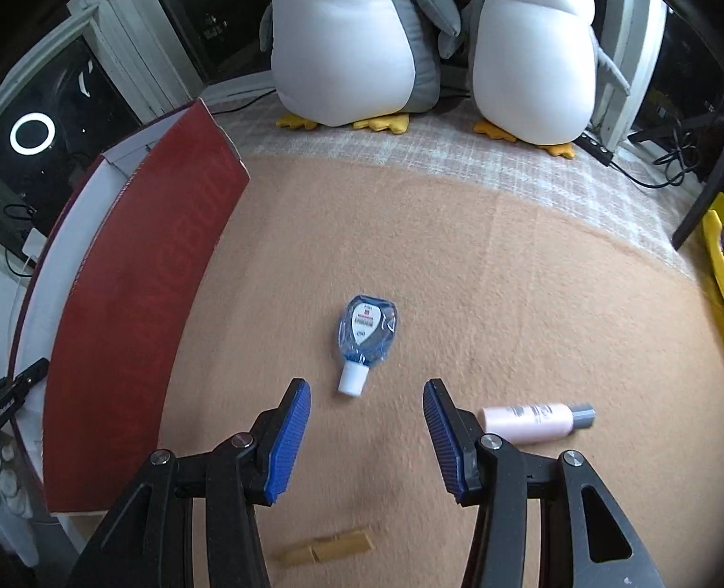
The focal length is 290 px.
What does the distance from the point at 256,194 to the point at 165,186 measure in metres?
0.095

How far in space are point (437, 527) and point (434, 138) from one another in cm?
30.2

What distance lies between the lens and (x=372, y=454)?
5.50 inches

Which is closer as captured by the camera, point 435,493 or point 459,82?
point 435,493

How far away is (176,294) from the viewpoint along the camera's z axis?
0.183 m

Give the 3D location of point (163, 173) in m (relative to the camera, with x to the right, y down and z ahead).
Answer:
(-0.135, -0.084, 0.150)

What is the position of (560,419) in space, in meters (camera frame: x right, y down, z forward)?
(0.104, 0.064, 0.112)

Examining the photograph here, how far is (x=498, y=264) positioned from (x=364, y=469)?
0.495 ft

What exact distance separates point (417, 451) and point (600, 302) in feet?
0.521

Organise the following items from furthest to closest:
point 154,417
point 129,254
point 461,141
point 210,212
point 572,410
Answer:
point 461,141 → point 210,212 → point 154,417 → point 129,254 → point 572,410

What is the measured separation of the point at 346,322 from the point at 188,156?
6.68 inches

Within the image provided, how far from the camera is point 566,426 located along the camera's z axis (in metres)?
0.111

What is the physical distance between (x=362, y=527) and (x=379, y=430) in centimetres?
6.1

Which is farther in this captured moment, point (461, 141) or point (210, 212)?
point (461, 141)

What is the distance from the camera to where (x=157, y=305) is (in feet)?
0.542

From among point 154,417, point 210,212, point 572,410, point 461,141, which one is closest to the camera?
point 572,410

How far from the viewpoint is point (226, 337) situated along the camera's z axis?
18.4cm

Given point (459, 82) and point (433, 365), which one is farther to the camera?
point (459, 82)

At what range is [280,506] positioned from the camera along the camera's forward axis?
0.132 meters

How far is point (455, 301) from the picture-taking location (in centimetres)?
16.8

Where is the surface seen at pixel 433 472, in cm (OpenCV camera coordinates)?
(3.8, 9.6, 13.0)

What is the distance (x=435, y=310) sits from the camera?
0.168m

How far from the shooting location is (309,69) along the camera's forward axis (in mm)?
200
